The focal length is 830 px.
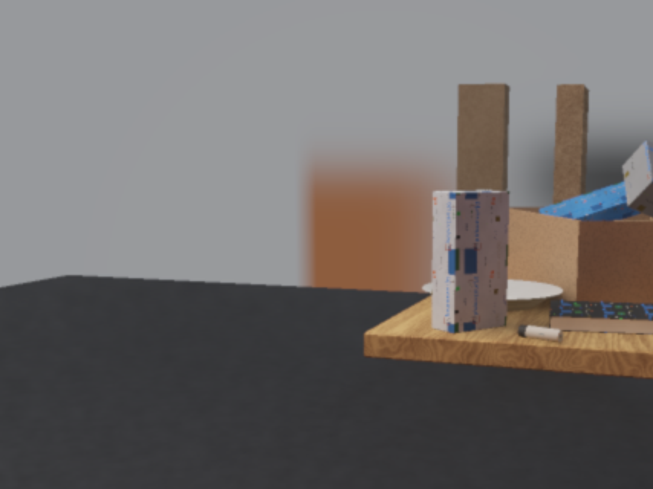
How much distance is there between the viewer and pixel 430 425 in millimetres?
2852

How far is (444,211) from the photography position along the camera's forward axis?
3.122 ft

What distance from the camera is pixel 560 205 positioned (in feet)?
4.490

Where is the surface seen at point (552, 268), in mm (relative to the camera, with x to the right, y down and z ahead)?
(334, 35, 1202)

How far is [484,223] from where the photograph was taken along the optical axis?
958mm

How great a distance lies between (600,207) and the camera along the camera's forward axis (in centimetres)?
134.9

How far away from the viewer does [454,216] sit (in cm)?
93.6

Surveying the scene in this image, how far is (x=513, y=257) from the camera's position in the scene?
1400 mm

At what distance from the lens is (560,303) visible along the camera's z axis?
1.047 meters

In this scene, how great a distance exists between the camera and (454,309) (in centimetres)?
94.5
